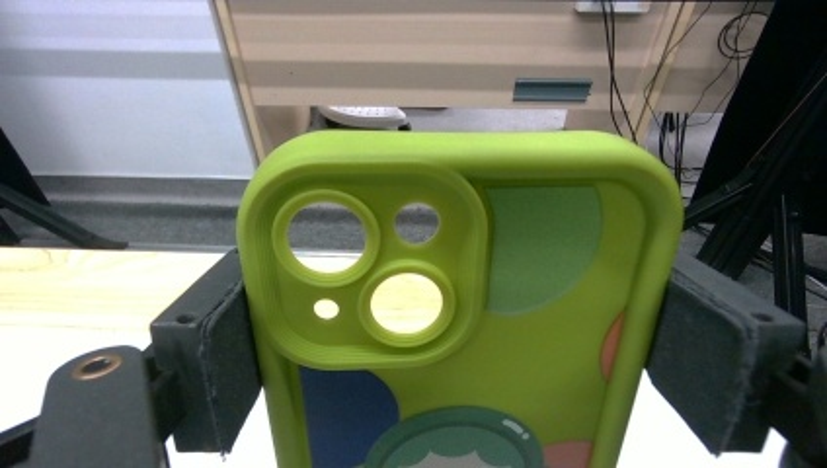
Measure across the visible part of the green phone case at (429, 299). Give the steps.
Physical size ≈ 7.3 cm
Edge pixels: (248, 299), (662, 299)
Apparent size = 662 - 248 = 414 px
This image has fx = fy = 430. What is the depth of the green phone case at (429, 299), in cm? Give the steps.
Depth = focal length · physical size / apparent size = 430 · 7.3 / 414 = 7.6 cm
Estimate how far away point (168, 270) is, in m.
0.347
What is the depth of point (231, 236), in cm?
135.9
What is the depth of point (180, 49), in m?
1.172
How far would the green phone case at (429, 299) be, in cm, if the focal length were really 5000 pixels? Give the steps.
Depth = focal length · physical size / apparent size = 5000 · 7.3 / 414 = 88.2 cm
